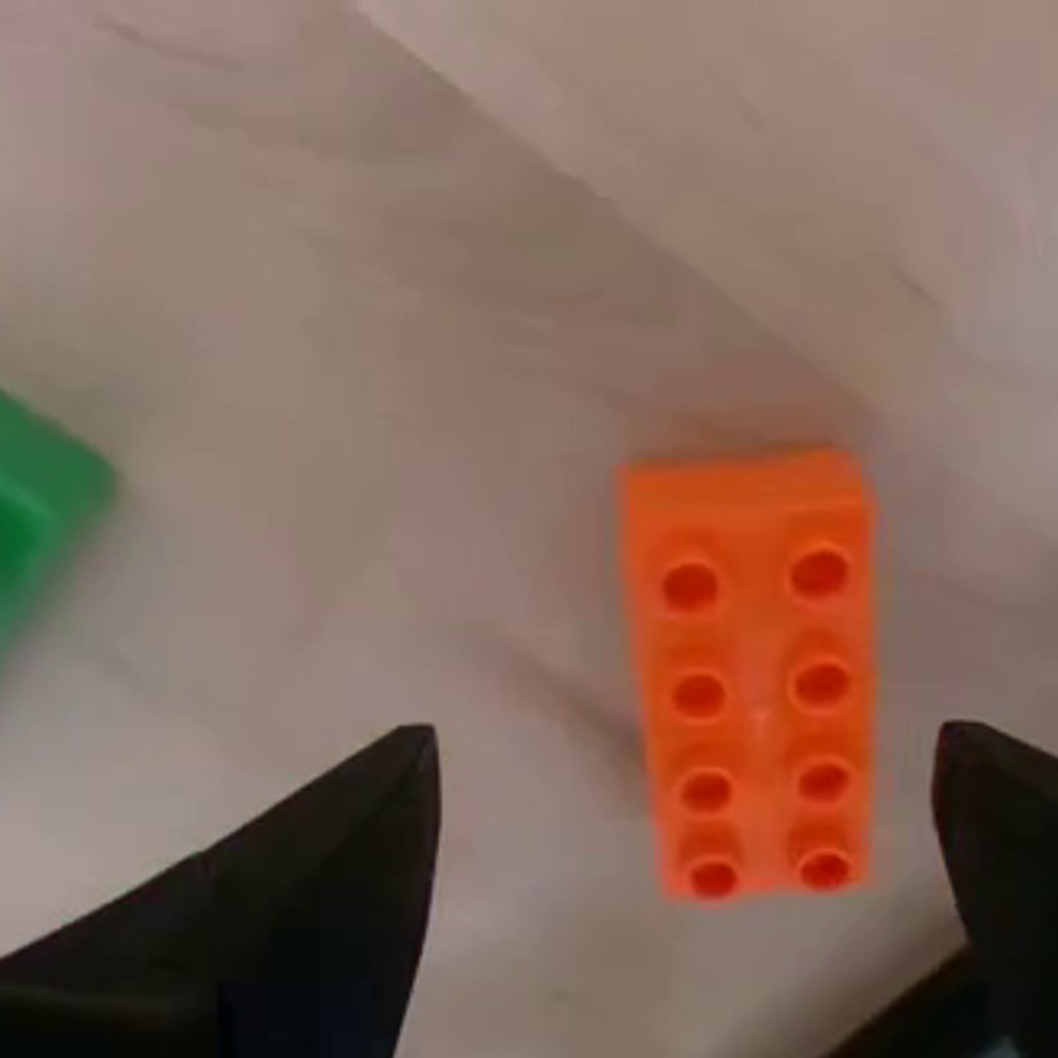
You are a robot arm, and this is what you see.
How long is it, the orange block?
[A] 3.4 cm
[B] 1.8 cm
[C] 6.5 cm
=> C
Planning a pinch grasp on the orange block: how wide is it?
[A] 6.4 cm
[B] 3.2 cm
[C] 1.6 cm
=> B
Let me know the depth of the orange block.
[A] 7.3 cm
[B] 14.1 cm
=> B
